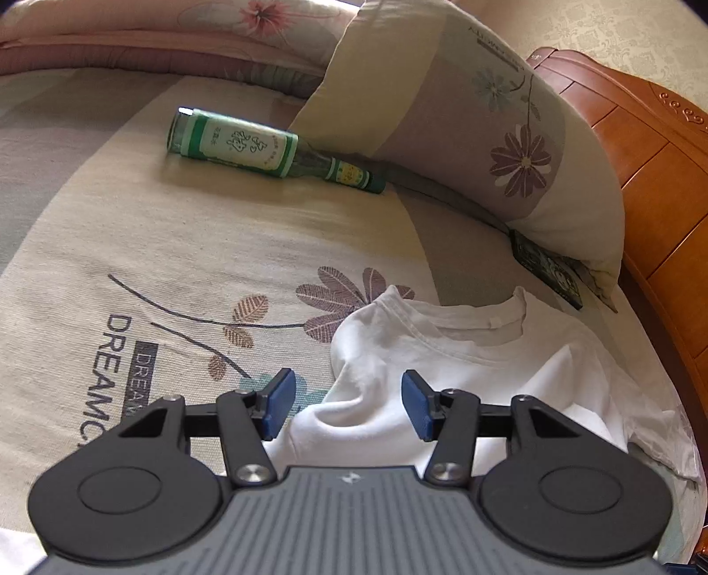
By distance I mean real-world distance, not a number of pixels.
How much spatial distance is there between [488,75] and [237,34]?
0.39m

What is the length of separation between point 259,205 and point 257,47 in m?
0.37

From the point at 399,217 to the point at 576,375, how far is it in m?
0.25

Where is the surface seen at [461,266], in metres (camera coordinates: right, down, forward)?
(0.119, -0.035, 0.336)

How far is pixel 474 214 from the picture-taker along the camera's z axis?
0.43 metres

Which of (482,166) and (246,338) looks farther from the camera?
(482,166)

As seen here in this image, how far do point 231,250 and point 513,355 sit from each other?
0.26 m

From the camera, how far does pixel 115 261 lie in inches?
6.93

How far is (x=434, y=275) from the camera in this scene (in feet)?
0.99

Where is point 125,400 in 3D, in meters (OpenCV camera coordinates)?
(-0.114, 0.052, 0.133)

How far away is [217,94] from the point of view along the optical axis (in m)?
0.41

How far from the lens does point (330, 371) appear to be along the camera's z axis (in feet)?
0.65

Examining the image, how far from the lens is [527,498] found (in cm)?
4.5

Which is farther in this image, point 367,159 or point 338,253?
point 367,159

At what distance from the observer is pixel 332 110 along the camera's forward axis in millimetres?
332

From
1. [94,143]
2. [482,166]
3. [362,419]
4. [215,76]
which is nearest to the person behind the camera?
[362,419]

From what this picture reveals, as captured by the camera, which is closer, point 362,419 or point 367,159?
point 362,419

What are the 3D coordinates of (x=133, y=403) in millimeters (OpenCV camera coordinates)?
(-110, 53, 135)

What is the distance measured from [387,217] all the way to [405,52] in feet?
0.70

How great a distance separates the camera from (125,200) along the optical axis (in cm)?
21.0

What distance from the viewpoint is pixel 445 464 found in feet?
0.20

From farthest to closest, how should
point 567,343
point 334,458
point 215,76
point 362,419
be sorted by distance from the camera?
point 215,76 → point 567,343 → point 362,419 → point 334,458

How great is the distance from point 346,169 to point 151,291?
0.788 ft
